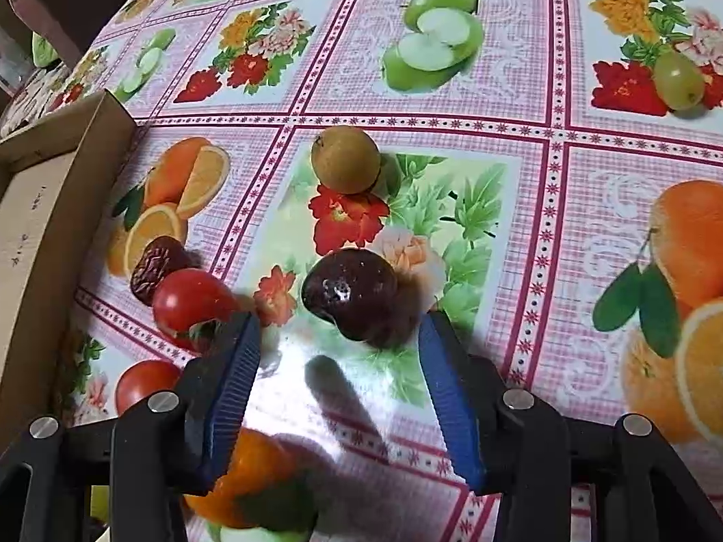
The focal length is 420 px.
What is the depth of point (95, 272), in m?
0.205
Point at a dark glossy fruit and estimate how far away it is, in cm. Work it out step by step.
Location: (351, 290)
Opposite edges: (335, 325), (383, 259)
Size in pixels = √((383 − 335)² + (325 − 259)²) = 82 px
Physical size ≈ 2.4 cm
Distance from the camera = focal length × physical size / size in pixels = 420 × 2.4 / 82 = 12.3 cm
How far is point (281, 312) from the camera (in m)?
0.150
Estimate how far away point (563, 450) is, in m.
0.059
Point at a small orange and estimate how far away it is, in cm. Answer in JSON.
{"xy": [263, 462], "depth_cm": 10.0}
